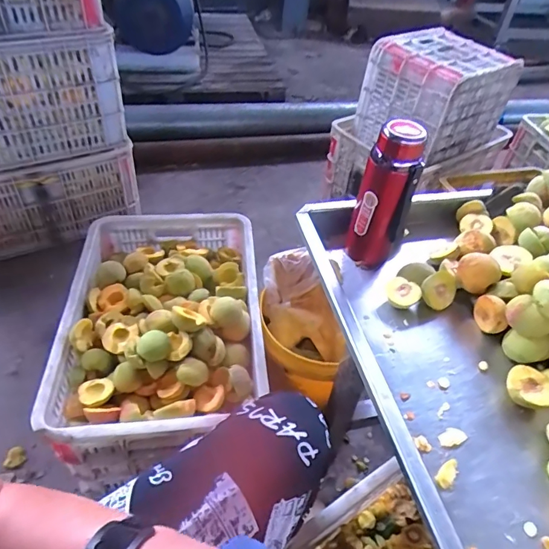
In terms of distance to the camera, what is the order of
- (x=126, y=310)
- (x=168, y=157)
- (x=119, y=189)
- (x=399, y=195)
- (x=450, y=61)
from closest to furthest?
(x=399, y=195)
(x=126, y=310)
(x=450, y=61)
(x=119, y=189)
(x=168, y=157)

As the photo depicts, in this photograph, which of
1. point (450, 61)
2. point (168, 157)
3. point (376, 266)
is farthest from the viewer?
point (168, 157)

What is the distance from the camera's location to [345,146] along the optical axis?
4.055 ft

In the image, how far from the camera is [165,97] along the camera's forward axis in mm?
1762

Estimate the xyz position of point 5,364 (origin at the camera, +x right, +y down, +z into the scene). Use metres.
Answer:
(-0.650, 0.218, 1.046)

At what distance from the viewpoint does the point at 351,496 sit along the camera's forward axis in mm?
597

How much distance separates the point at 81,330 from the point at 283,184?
36.23 inches

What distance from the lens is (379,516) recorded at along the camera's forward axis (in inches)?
25.96

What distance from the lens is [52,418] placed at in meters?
0.679

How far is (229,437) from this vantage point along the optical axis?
0.438 meters

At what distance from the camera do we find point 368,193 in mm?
648

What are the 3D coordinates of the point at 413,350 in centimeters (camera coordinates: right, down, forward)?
(19.7, 10.9, 62.5)

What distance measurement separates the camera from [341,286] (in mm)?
691

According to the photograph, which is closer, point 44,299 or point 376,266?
point 376,266

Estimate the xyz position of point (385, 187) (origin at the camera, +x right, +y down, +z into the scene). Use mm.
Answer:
(163, -127, 645)

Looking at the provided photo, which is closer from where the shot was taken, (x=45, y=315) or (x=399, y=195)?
(x=399, y=195)

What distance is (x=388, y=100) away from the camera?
1172 mm

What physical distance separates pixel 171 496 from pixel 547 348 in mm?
524

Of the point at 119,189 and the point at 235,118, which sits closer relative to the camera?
the point at 119,189

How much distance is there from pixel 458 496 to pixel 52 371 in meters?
0.610

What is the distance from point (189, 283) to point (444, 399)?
50.9 cm

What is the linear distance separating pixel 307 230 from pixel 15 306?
94.2 cm

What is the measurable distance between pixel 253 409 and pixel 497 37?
104.55 inches
